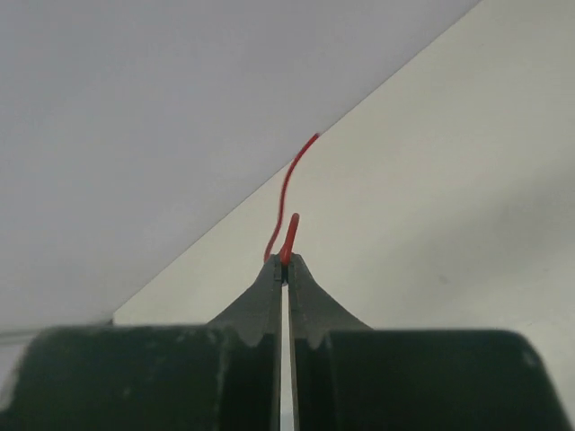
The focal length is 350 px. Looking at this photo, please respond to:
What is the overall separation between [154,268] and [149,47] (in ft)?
1.78

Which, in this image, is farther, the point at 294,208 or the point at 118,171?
the point at 294,208

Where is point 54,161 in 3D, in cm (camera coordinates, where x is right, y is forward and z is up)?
(-29.5, 43.7, 7.4)

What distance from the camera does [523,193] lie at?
392mm

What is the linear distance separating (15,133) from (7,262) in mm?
307

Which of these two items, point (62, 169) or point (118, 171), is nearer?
point (62, 169)

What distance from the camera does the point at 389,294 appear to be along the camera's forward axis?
0.47 meters

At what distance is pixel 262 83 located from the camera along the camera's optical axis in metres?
0.45

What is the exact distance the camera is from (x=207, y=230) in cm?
71.9

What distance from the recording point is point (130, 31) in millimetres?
337

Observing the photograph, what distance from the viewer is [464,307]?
41.4 centimetres

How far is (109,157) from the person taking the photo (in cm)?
46.4

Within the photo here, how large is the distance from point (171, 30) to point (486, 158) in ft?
1.25

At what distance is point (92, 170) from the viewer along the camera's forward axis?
47.2 centimetres

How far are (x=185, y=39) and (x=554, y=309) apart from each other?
477mm

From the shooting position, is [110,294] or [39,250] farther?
[110,294]

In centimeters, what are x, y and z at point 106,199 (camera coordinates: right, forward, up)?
(-27.9, 53.3, 3.1)
